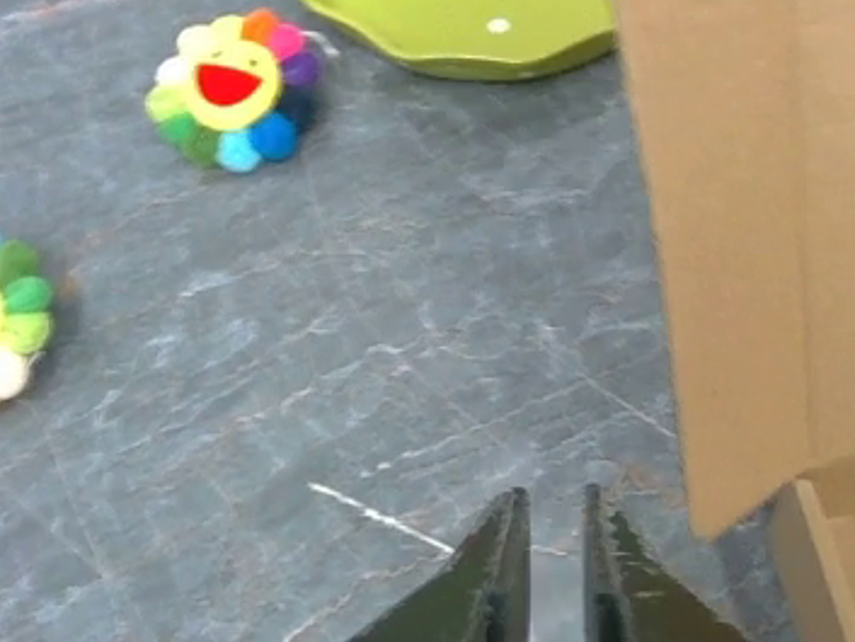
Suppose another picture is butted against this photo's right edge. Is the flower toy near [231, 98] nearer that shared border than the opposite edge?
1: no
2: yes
1
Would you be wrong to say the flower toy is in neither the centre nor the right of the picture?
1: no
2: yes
1
